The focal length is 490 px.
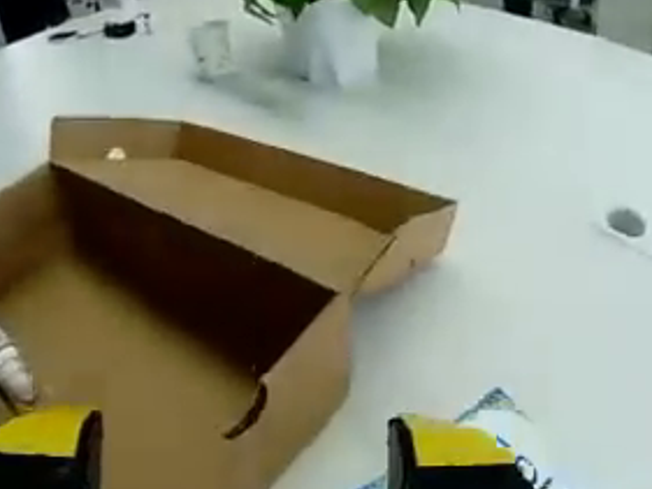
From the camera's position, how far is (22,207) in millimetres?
347

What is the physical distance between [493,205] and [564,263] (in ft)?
0.305

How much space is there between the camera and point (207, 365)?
30.9 centimetres

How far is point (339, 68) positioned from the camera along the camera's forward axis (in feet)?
2.161

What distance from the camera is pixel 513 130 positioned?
534mm

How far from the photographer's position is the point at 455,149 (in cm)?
50.8

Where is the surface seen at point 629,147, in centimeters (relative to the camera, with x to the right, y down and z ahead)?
(36.6, -10.2, 49.5)

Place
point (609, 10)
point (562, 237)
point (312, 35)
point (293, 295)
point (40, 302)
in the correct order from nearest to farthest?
1. point (293, 295)
2. point (40, 302)
3. point (562, 237)
4. point (312, 35)
5. point (609, 10)

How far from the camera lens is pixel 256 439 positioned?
199mm

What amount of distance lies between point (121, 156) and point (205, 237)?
8.53 inches

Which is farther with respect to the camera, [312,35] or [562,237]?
[312,35]

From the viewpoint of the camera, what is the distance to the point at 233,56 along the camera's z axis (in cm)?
80.5

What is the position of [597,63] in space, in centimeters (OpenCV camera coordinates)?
(48.1, -28.9, 71.2)

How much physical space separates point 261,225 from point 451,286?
150 millimetres

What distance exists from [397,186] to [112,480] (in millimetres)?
284

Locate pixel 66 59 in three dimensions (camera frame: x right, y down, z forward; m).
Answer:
(-0.585, -0.420, 0.946)

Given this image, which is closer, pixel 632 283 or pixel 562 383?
pixel 562 383

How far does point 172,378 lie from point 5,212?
19.8cm

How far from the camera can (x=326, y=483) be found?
0.246 meters

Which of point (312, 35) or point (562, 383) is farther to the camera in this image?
point (312, 35)

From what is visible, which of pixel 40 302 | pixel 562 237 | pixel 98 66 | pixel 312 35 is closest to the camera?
pixel 40 302

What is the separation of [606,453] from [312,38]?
0.589m

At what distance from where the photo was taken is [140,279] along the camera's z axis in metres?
0.354
